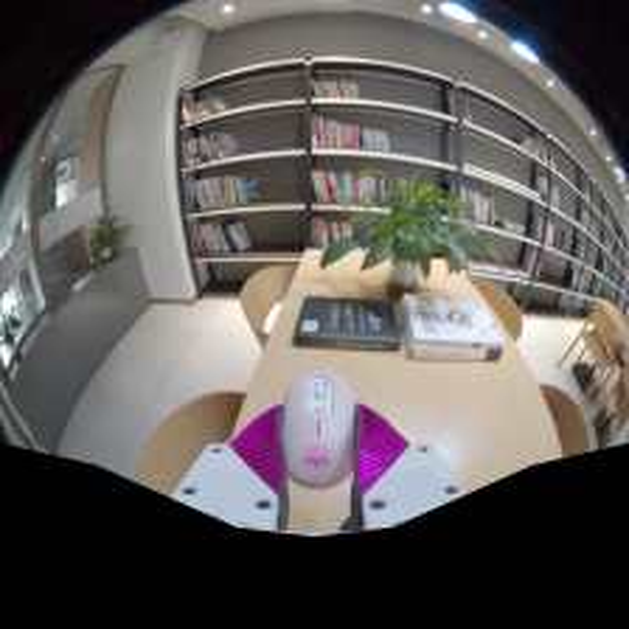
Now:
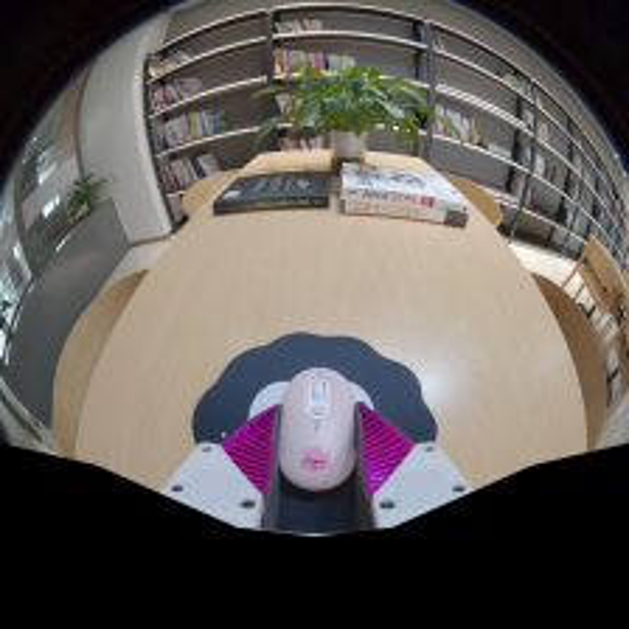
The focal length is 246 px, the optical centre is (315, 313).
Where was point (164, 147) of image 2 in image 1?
[195, 208]
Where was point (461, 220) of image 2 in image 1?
[497, 354]
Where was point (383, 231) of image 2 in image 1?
[443, 378]
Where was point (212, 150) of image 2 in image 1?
[243, 220]
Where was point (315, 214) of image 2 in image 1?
[389, 358]
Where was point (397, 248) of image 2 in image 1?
[454, 396]
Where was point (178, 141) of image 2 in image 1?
[209, 205]
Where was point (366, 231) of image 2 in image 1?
[431, 380]
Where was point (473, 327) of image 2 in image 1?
[499, 453]
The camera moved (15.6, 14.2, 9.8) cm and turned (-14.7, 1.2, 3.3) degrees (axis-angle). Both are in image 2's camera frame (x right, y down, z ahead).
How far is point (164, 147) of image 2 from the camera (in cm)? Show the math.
Match in image 1: (195, 208)
Lens distortion: too large to triangulate
Depth ≈ 147.2 cm
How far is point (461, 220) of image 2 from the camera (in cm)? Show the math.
Match in image 1: (497, 354)
Lens distortion: too large to triangulate
Depth ≈ 40.9 cm
